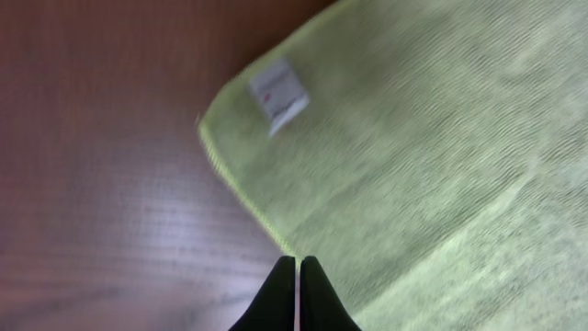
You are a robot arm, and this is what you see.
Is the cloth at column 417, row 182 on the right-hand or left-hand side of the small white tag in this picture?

right

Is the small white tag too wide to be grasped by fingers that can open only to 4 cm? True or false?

false

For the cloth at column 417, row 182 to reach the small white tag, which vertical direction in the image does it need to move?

up

